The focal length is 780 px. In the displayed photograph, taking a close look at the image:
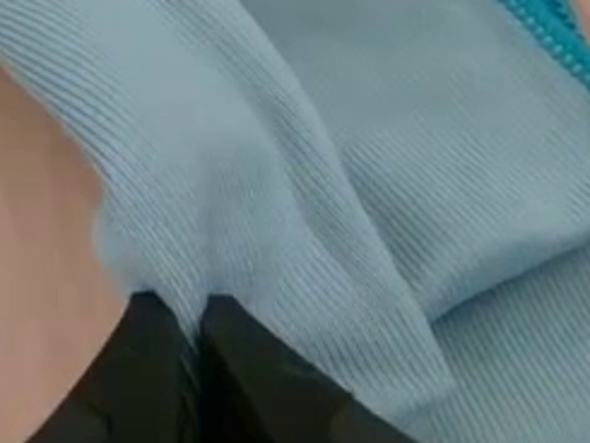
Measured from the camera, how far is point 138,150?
117 millimetres

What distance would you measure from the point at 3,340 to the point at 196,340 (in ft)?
0.289

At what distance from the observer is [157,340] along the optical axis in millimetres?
87

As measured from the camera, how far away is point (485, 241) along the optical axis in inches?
5.49

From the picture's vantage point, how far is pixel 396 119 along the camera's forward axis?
14.7 centimetres

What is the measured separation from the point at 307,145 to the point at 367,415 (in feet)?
0.210

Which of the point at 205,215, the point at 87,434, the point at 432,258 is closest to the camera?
the point at 87,434

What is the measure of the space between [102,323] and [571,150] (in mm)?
94

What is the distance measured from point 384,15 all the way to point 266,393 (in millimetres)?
96

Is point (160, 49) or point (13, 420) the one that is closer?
point (160, 49)

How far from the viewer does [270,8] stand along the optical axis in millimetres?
152

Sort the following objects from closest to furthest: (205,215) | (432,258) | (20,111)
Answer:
(205,215), (432,258), (20,111)

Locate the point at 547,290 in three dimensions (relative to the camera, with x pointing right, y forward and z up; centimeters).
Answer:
(4.2, 14.6, -1.2)

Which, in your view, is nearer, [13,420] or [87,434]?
[87,434]

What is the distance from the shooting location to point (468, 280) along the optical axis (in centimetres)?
14.0

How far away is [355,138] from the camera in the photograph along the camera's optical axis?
0.146 m

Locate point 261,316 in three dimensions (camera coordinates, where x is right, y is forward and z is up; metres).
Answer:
(-0.005, 0.119, -0.014)

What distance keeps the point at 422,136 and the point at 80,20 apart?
64mm

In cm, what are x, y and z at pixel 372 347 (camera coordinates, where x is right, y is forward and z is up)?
(1.1, 12.8, -2.0)

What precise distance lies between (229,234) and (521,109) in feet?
0.199

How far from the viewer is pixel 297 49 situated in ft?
0.494

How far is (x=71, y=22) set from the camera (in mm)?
128

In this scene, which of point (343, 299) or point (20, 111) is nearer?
point (343, 299)
